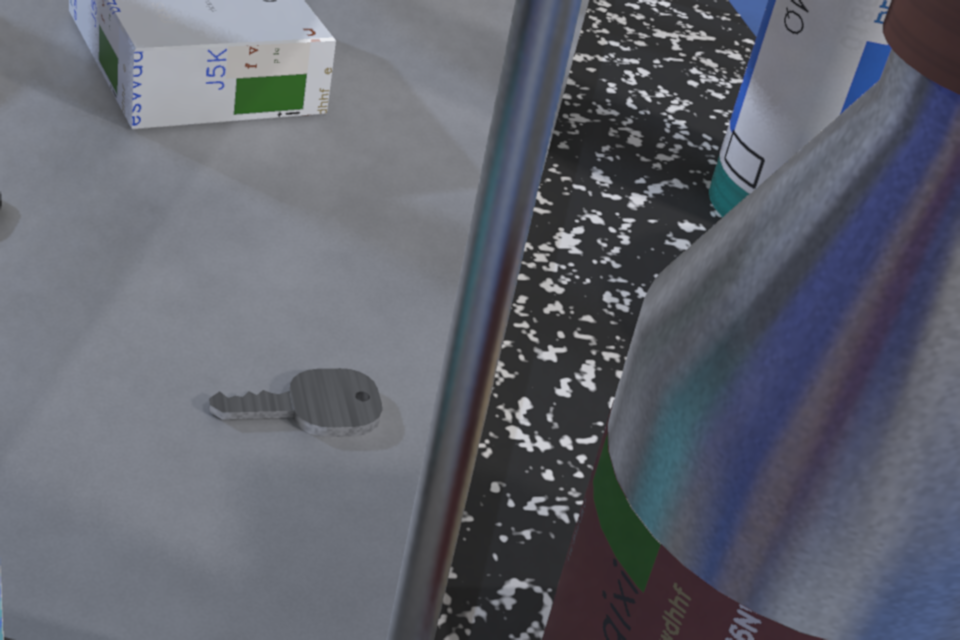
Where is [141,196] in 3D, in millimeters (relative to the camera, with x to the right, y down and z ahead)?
(-104, -38, 433)

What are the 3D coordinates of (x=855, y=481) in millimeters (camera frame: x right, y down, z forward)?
(44, 19, 167)

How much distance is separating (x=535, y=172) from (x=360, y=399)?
0.577ft

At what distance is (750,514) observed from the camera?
174mm

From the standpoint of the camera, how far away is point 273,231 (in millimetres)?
430

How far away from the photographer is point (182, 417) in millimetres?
357

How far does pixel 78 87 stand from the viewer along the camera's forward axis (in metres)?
0.479

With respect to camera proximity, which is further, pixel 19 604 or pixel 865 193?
pixel 19 604

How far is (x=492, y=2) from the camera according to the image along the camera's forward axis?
1.946 ft

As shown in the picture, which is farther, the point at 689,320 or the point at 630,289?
the point at 630,289

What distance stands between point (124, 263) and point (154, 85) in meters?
0.079

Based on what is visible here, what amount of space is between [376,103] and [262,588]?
0.768 feet

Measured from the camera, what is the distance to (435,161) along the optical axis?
1.576 ft

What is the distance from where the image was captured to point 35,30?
1.657 feet

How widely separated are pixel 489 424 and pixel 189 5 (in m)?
0.192

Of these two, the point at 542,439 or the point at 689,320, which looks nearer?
the point at 689,320

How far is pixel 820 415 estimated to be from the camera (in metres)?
0.167
